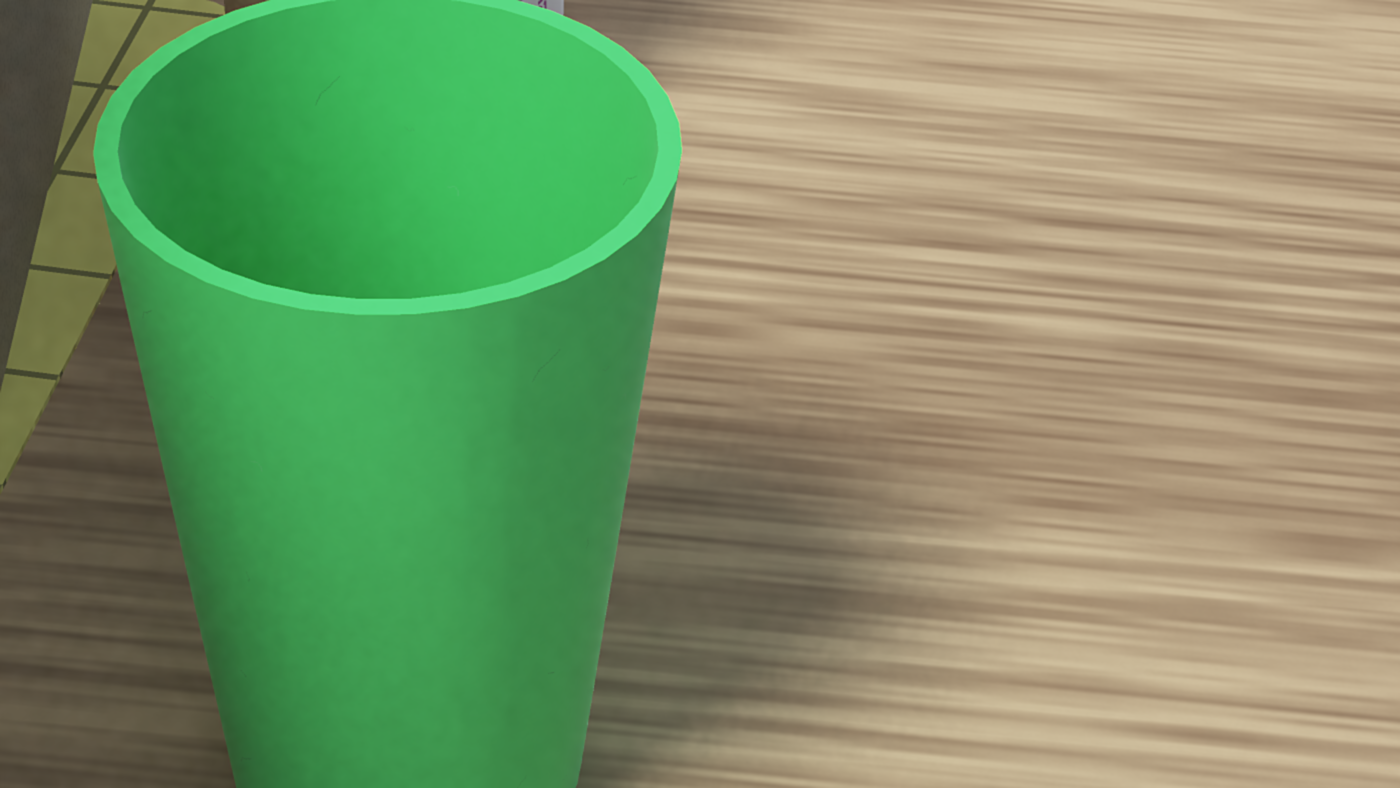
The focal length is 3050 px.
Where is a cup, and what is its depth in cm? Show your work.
Location: (394, 433)
Opposite edges: (146, 394), (641, 394)
Span in pixels = 641 − 146 = 495 px
Actual span ≈ 6.4 cm
Depth = focal length × actual span / span in pixels = 3050 × 6.4 / 495 = 39.4 cm
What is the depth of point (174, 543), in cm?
49.1
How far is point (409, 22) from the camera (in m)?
0.416
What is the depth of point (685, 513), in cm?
50.2
